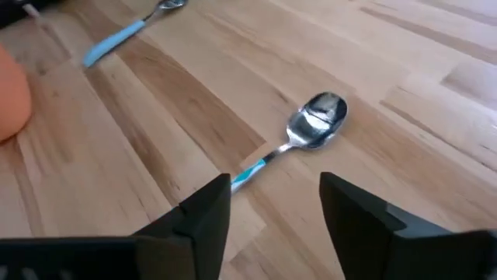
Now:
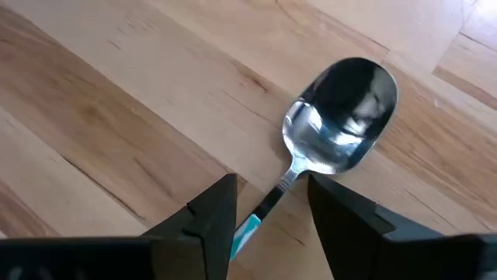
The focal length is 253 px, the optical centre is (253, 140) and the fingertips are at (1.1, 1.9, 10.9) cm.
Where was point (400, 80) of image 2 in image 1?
[358, 104]
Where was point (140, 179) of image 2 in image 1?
[211, 135]
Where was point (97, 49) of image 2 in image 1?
[204, 74]
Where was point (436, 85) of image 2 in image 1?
[380, 108]
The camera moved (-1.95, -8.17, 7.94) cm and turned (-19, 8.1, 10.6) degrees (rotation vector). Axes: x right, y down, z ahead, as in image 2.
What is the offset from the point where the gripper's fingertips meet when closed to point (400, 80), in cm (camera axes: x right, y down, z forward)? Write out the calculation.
Match in image 1: (358, 104)
Lens distortion: small
Corrected for the turn = (358, 104) rotated by (19, -8.1, -10.6) degrees = (311, -3)
Parallax in x = 311 - 400 = -89 px
Pixels from centre = 311 - 253 = 58 px
Depth = (focal length * move right - pixels from centre * move ahead) / parallax = (253 * (-1.95) - 58 * 7.94) / (-89) = (-493.35 - 460.52) / (-89) = -953.87 / (-89) = 10.7 cm
Right of the camera = (x - centre x) * depth / focal length = (400 - 253) * 10.7 / 253 = 6.2 cm
Down from the camera = (y - centre y) * depth / focal length = (80 - 140) * 10.7 / 253 = -2.5 cm
Offset = (right, down, depth) - fingertips = (6.2, -2.5, 10.7) - (1.1, 1.9, 10.9) = (5.1, -4.4, -0.2) cm
Between the fingers? no
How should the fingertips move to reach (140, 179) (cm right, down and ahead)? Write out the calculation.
Match in image 1: (211, 135)
Lens distortion: small
Corrected for the turn = (211, 135) rotated by (19, -8.1, -10.6) degrees = (161, 58)
Parallax in y = 58 - 179 = -121 px
Pixels from centre = 58 - 140 = -82 px
Depth = (focal length * move down - pixels from centre * move ahead) / parallax = (253 * (-8.17) - (-82) * 7.94) / (-121) = (-2067.01 - (-651.08)) / (-121) = -1415.93 / (-121) = 11.7 cm
Right of the camera = (x - centre x) * depth / focal length = (140 - 253) * 11.7 / 253 = -5.2 cm
Down from the camera = (y - centre y) * depth / focal length = (179 - 140) * 11.7 / 253 = 1.8 cm
Offset = (right, down, depth) - fingertips = (-5.2, 1.8, 11.7) - (1.1, 1.9, 10.9) = (-6.3, -0.1, 0.8) cm
Between the fingers? no
